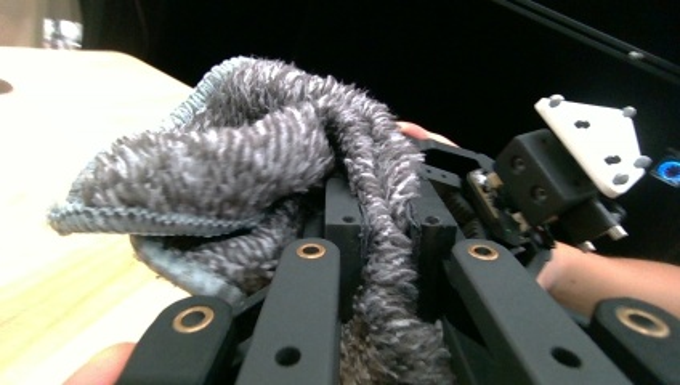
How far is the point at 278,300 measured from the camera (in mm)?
59

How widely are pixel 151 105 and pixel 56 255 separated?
282 millimetres

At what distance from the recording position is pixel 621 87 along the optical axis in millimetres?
760

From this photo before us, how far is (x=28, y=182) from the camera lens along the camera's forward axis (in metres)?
0.252

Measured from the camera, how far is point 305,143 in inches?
3.73

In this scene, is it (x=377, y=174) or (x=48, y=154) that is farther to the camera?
(x=48, y=154)

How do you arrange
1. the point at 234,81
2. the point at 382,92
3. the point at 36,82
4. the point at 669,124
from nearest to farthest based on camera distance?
the point at 234,81, the point at 36,82, the point at 669,124, the point at 382,92

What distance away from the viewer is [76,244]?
0.738 feet

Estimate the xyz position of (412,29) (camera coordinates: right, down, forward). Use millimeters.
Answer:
(193, -430, 914)

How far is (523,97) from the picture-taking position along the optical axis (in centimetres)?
84.6

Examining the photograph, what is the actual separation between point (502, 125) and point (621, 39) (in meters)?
0.285

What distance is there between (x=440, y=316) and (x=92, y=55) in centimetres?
60.9

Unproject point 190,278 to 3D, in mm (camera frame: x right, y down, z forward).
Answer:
(-39, 22, 91)

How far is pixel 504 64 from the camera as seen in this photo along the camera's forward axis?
2.766 ft

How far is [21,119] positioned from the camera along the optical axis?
1.017 feet

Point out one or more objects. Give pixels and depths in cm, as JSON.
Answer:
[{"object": "cloth", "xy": [241, 172], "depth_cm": 8.8}]

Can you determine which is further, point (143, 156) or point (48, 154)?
point (48, 154)
